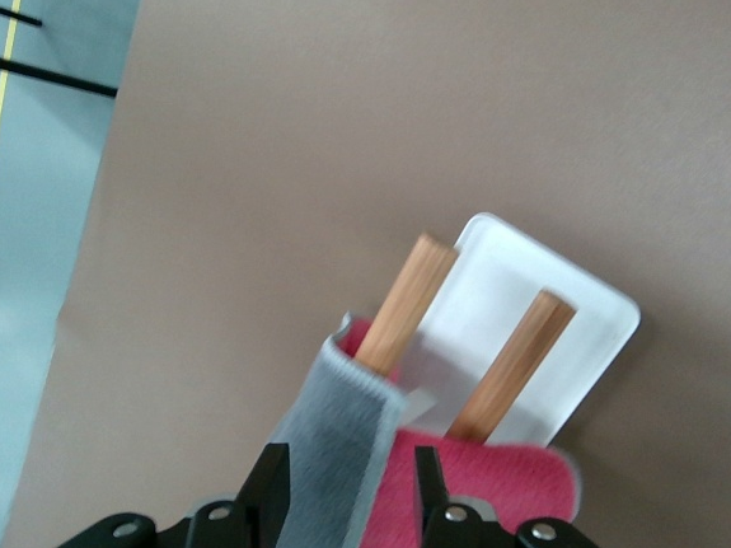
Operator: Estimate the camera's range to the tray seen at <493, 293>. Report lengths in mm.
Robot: 287
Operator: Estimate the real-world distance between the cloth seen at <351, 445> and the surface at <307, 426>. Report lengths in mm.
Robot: 21
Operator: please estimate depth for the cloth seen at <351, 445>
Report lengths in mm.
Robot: 174
